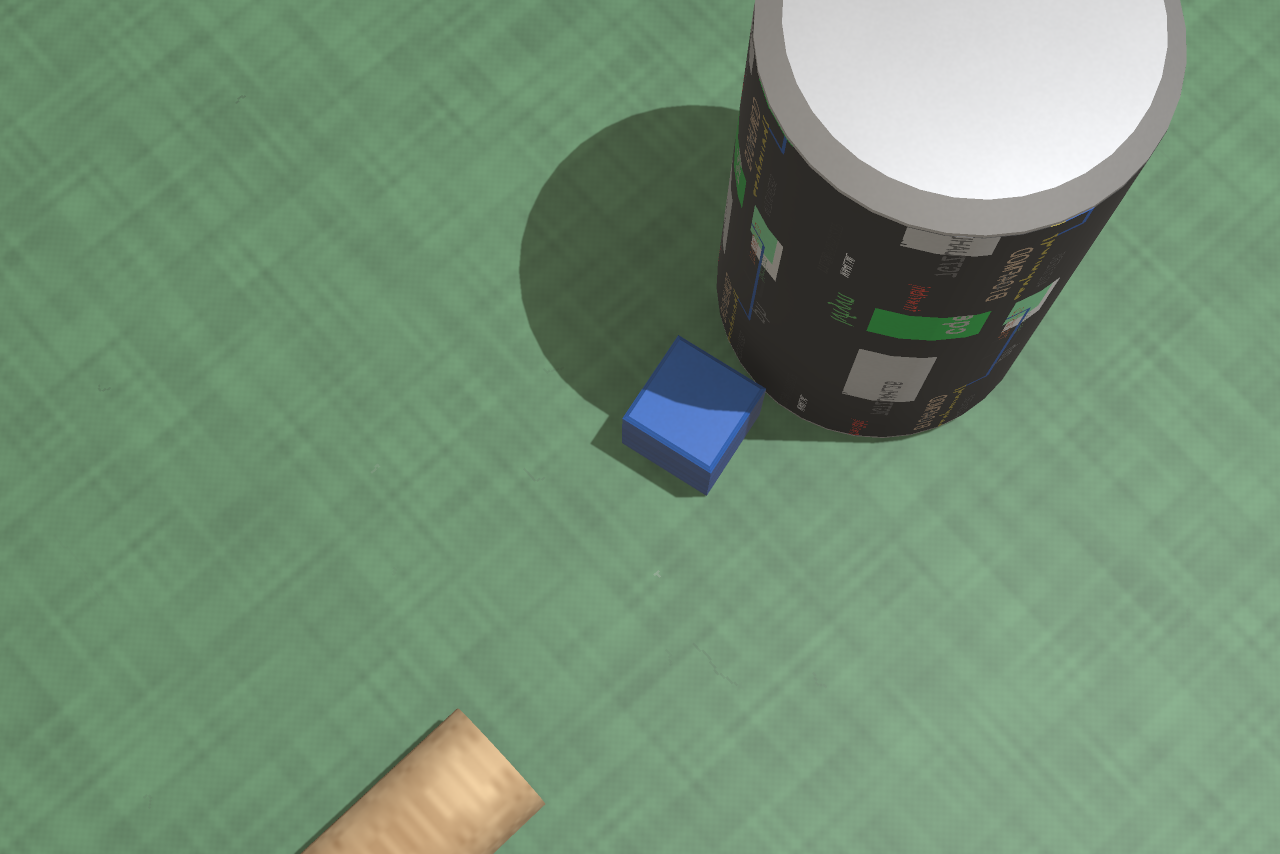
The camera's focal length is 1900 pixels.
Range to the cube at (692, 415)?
0.373 m, roughly.
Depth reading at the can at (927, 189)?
Its depth is about 0.277 m.
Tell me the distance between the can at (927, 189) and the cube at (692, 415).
That's roughly 0.106 m.
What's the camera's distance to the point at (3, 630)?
Depth: 0.381 m.
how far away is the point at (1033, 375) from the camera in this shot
About 0.398 m from the camera.
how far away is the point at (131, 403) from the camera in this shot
The point at (131, 403) sits about 0.394 m away.
